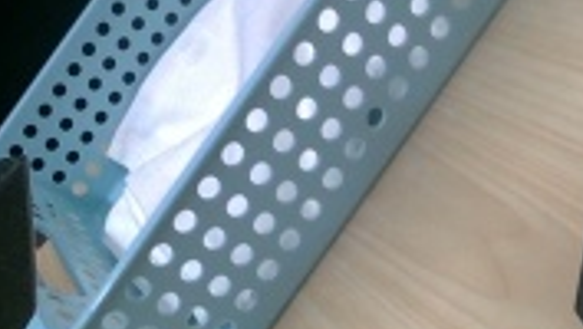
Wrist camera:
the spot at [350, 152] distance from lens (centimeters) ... 30
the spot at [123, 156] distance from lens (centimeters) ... 44
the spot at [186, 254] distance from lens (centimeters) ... 27
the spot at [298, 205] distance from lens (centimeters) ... 29
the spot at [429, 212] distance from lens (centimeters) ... 28
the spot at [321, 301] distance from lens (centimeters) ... 30
